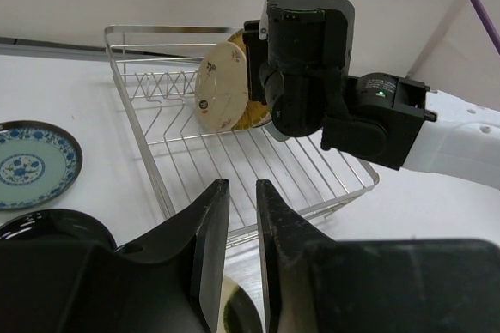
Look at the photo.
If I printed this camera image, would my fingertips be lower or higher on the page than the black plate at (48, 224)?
Higher
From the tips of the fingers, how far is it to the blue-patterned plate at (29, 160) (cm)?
43.0 cm
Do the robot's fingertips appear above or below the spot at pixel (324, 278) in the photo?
Above
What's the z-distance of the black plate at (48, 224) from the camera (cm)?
39.6 cm
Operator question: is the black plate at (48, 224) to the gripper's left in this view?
Yes
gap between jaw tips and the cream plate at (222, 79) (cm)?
44.7 cm
